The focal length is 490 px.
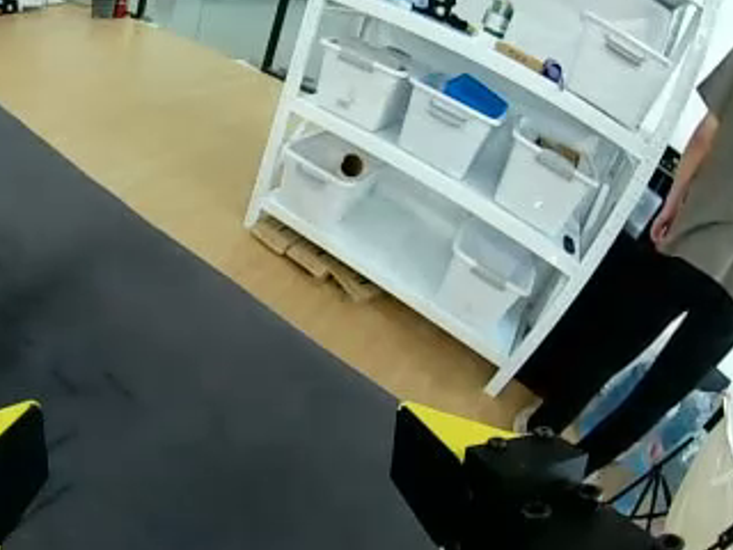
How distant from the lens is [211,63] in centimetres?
316.9

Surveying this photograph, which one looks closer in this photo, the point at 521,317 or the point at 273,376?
the point at 273,376

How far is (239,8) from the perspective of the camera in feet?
10.349

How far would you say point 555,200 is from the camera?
1.356 meters

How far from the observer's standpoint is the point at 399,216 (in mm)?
1998

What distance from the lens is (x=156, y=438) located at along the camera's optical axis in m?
0.336

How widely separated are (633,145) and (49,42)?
3.521m

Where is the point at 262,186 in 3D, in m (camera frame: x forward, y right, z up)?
(1.737, -0.380, 0.326)

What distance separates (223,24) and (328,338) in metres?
2.873

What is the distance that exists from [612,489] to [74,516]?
70.63 inches

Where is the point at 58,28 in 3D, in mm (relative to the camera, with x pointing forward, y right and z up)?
(2855, -2303, 1952)

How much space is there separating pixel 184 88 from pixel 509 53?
6.904ft

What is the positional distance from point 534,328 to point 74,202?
4.574 feet

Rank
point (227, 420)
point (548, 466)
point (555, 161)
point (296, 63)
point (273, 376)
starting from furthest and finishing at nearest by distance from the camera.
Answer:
point (296, 63), point (555, 161), point (273, 376), point (227, 420), point (548, 466)

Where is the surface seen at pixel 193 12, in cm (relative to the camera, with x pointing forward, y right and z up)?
(327.1, -127.9, 210.3)

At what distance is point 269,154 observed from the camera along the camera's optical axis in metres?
1.671

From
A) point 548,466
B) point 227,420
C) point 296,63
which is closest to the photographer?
point 548,466

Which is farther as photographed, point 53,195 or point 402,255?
point 402,255

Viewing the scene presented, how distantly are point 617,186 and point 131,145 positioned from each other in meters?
2.026

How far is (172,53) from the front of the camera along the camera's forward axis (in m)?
3.083

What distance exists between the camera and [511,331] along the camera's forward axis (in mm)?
1683

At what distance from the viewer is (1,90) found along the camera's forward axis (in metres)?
1.918

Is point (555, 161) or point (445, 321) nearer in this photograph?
point (555, 161)
